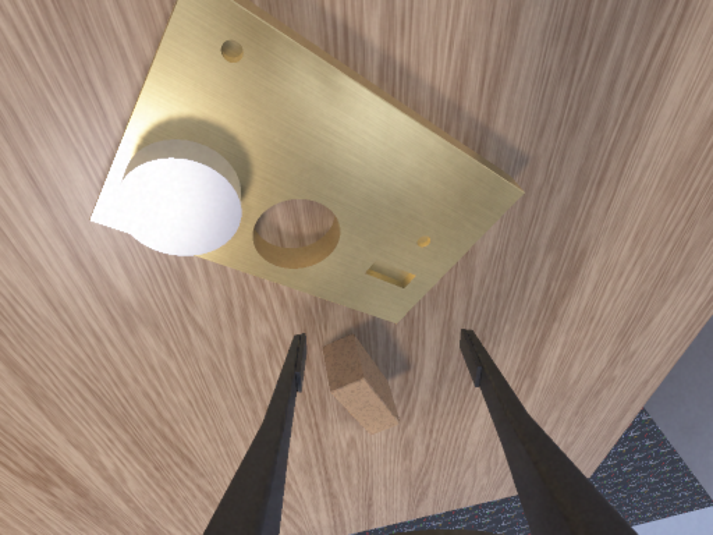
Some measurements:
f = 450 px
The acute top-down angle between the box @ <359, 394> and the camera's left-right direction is 67°.
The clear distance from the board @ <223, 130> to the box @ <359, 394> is 35mm.
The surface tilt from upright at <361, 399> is 90°.
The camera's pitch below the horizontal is 46°.
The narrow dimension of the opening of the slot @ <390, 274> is 12mm.
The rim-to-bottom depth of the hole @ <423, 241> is 3mm.
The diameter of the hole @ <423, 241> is 8mm.
